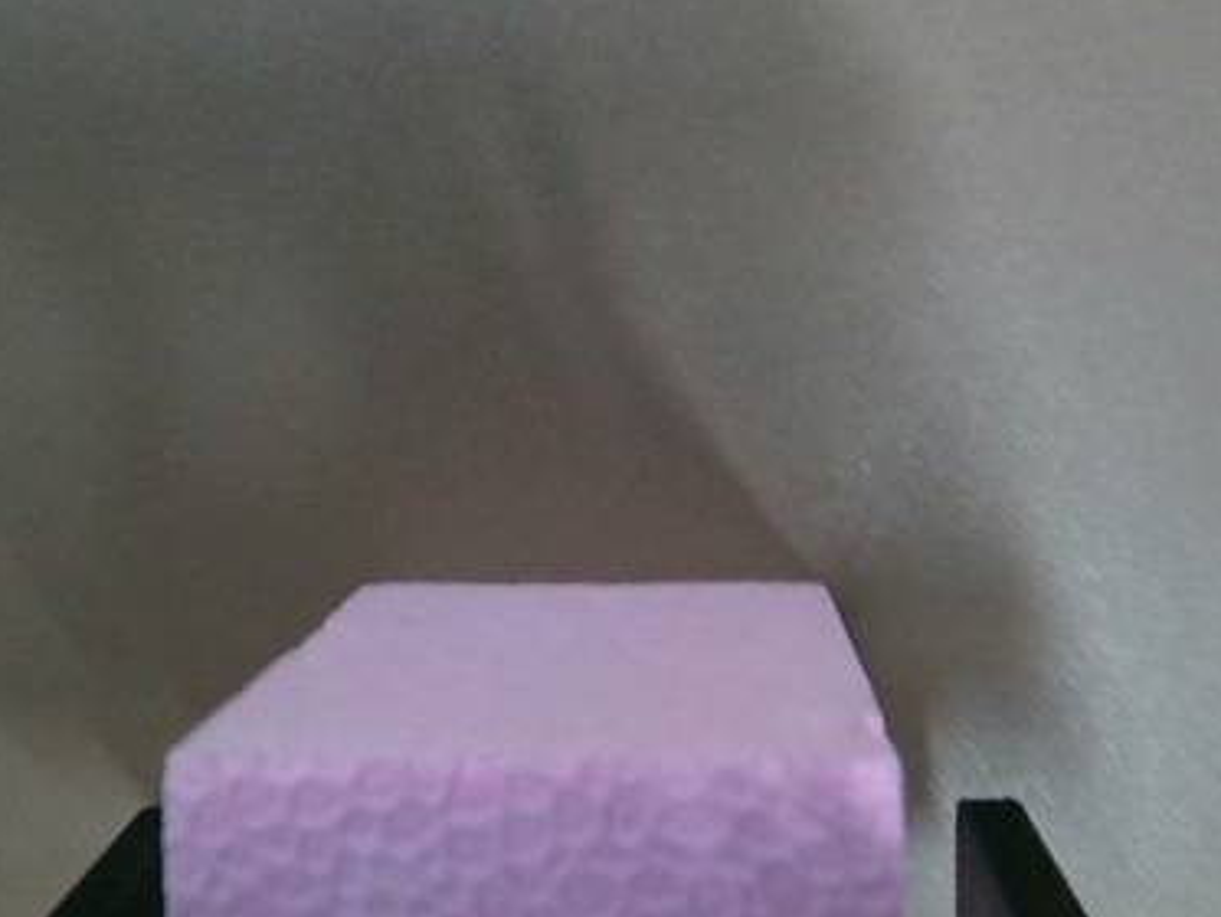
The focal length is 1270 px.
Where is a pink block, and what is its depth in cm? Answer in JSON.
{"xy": [535, 859], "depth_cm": 10.2}
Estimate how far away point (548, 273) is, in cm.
16.0
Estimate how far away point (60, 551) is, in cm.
16.3
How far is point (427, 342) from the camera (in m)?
0.16
